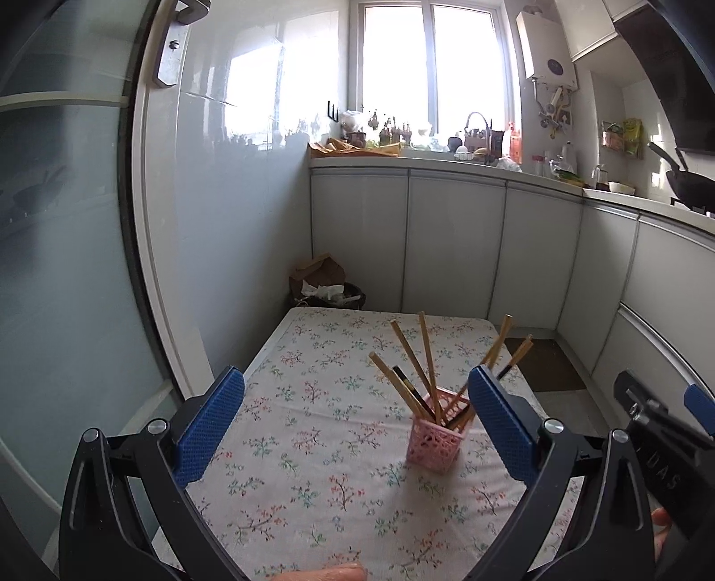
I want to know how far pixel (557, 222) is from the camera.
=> Roughly 92 centimetres.
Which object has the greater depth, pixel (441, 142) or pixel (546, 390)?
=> Pixel (441, 142).
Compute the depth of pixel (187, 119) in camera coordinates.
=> Roughly 37 centimetres.
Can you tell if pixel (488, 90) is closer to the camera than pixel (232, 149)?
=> Nope.
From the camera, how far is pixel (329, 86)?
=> Roughly 111 centimetres.
